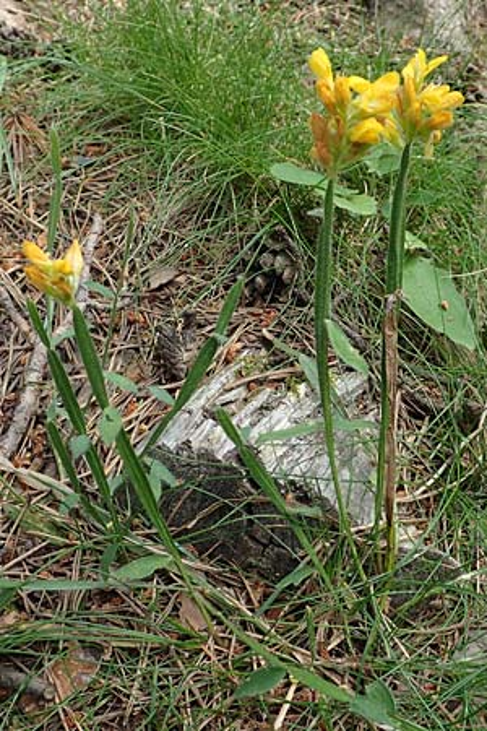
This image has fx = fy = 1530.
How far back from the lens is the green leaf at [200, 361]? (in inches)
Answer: Estimated at 24.2 inches.
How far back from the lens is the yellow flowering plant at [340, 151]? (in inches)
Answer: Estimated at 22.7 inches.
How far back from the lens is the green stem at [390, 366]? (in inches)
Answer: Estimated at 24.8 inches.
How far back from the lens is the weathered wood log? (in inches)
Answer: Estimated at 27.6 inches.
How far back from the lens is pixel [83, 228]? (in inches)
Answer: Estimated at 33.2 inches.
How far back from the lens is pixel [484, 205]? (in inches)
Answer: Estimated at 33.7 inches.
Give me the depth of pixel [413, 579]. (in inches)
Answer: Its depth is about 27.1 inches.
